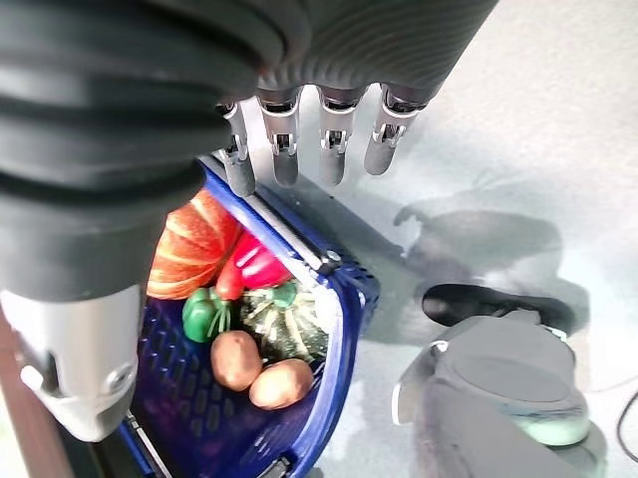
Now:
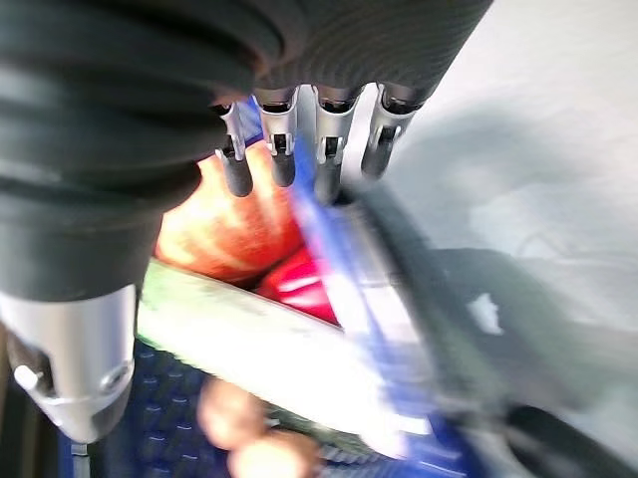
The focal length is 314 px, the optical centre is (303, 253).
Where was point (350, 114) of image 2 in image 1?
on the gripper
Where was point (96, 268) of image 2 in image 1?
on the gripper
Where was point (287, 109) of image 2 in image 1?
on the gripper
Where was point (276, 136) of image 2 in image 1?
on the gripper
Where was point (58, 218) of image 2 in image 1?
on the gripper
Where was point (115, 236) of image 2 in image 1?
on the gripper
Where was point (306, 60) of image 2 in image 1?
on the gripper
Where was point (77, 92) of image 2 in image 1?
on the gripper
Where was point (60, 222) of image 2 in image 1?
on the gripper
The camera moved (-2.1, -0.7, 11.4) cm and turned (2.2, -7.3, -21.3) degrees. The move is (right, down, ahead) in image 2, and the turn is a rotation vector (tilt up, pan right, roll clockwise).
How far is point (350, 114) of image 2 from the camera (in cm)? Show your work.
Same point in image 1: it moves with the camera, so can't triangulate
Depth by eye ≈ 14.2 cm
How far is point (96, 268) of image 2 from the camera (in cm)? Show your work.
Same point in image 1: it moves with the camera, so can't triangulate
Depth by eye ≈ 6.5 cm
